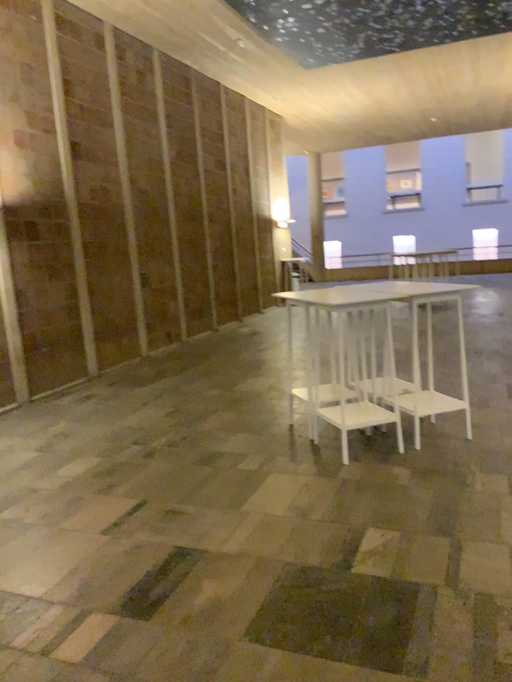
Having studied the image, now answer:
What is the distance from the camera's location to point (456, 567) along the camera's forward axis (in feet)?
8.87

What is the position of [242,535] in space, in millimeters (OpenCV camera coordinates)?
(-68, 1129, 3162)

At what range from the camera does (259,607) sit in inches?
99.1

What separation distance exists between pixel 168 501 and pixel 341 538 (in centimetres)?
120

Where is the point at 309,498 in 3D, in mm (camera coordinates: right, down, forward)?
(342, 1036, 3559)

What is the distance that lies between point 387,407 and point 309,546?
1824mm

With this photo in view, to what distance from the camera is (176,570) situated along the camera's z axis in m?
2.86

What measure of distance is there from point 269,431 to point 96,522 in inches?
69.9

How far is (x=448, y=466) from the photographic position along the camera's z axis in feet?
12.8

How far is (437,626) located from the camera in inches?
91.5

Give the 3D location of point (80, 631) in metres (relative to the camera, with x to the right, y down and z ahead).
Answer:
(-0.76, 1.29, 2.45)

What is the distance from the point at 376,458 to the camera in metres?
4.14

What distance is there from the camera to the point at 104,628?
8.05 ft

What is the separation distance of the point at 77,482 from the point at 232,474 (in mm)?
1117

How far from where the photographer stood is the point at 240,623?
2.42m

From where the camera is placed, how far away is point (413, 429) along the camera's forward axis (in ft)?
15.0
